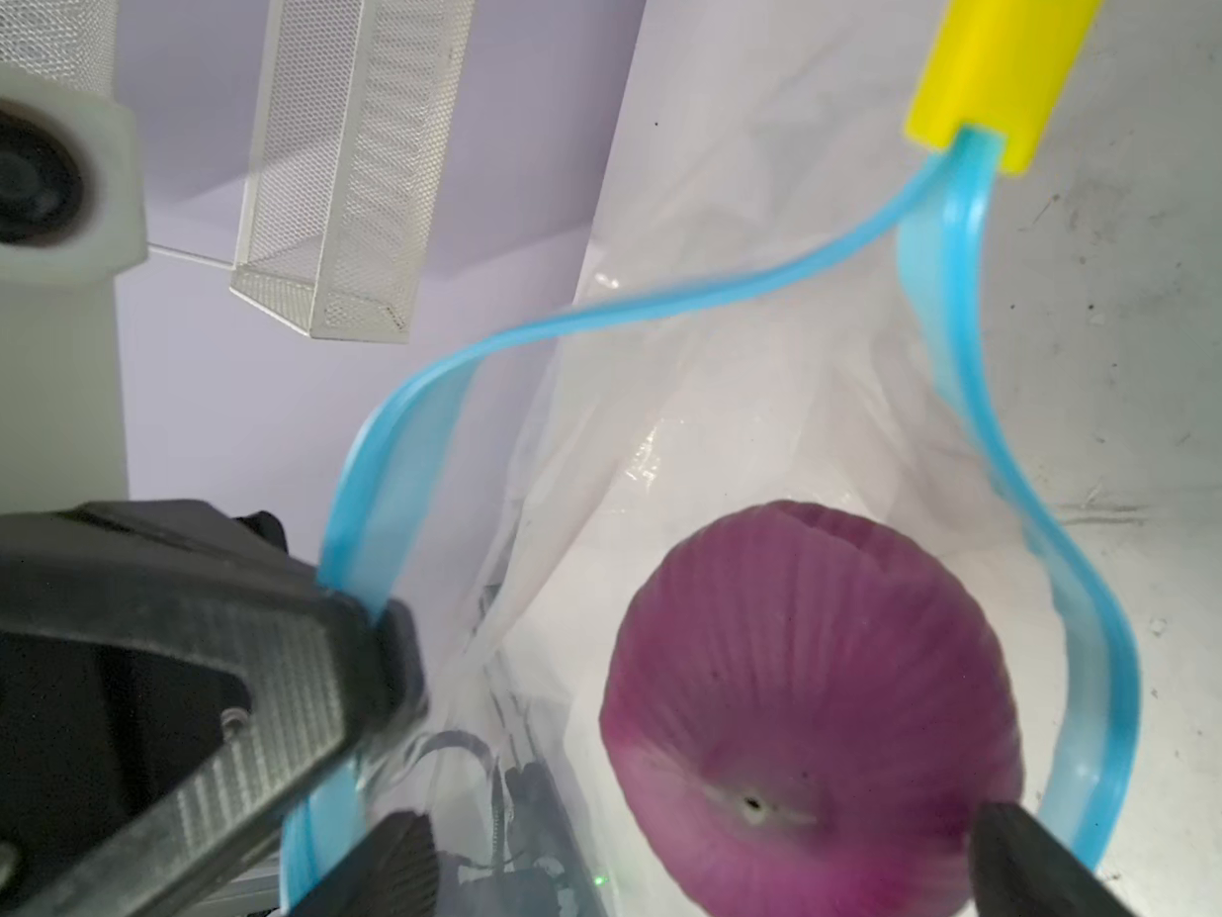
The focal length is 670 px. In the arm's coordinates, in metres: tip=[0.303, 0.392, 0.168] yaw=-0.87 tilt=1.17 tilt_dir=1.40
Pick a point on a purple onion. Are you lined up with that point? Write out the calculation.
Purple onion: at (806, 707)
Going straight down, the gripper lands at: (757, 830)
Gap right in the image: about 0.010 m
Gap up in the image: about 0.016 m
Image right, in the arm's axes = (cos(yaw), sin(yaw)) = (cos(-0.87), sin(-0.87)) = (0.645, -0.764)
Image up, in the arm's axes = (-sin(yaw), cos(yaw)) = (0.764, 0.645)
Move = gap right * image right + gap up * image up = 0.010 * (0.645, -0.764) + 0.016 * (0.764, 0.645) = (0.019, 0.003) m
New position = tip + move = (0.303, 0.392) + (0.019, 0.003) = (0.322, 0.395) m
Length of the move = sqrt(0.019^2 + 0.003^2) = 0.019 m
Lined up (within 0.02 m)? 0.019 < 0.02, so yes
